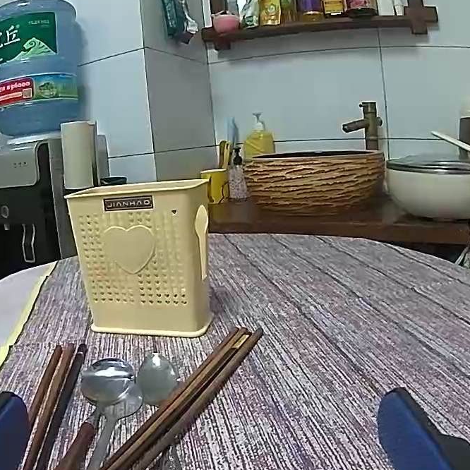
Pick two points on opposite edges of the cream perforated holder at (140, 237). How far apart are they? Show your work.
True size ~ 15.9 cm
Opposite edges: (136, 184), (145, 334)
Apparent size = sqrt((145 - 136)**2 + (334 - 184)**2) = 150 px
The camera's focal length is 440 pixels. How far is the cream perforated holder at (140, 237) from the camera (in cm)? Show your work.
Distance from the camera = focal length * true size / apparent size = 440 * 15.9 / 150 = 46.6 cm
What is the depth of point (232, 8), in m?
1.309
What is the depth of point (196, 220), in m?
0.417
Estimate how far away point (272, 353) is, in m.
0.397
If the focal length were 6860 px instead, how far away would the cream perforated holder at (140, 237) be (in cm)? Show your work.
Distance from the camera = focal length * true size / apparent size = 6860 * 15.9 / 150 = 727.2 cm
